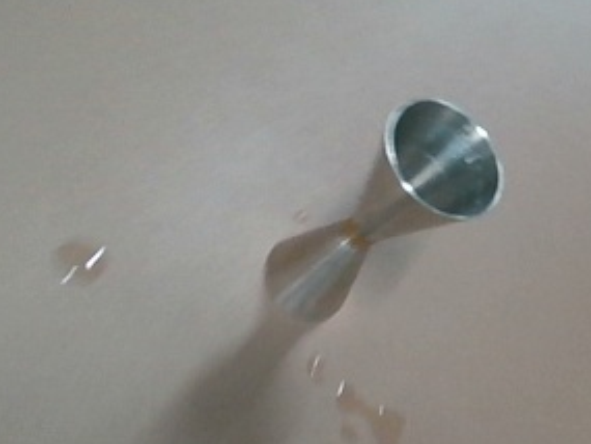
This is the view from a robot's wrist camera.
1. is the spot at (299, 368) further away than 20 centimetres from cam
yes
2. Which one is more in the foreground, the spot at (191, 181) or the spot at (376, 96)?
the spot at (191, 181)
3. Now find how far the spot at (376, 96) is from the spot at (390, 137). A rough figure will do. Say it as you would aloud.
eighteen centimetres
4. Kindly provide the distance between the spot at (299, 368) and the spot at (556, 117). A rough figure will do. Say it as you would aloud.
twenty-six centimetres
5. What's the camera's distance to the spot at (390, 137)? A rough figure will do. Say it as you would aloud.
twenty-seven centimetres
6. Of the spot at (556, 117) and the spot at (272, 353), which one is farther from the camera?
the spot at (556, 117)
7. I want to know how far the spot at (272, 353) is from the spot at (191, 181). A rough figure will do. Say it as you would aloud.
nine centimetres
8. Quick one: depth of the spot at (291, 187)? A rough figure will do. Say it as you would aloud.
thirty-nine centimetres
